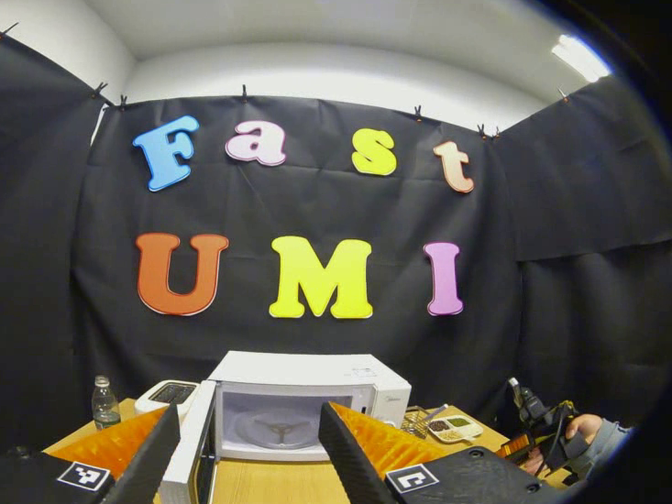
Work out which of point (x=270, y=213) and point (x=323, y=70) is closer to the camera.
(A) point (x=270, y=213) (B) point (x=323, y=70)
A

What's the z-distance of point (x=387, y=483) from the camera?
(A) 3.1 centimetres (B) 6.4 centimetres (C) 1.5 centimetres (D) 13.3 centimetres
B

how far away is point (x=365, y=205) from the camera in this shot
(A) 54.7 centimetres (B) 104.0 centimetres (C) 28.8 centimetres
B

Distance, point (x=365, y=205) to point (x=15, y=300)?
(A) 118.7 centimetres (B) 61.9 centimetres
A

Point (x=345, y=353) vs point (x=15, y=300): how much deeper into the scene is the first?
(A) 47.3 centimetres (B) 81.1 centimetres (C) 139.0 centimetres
A

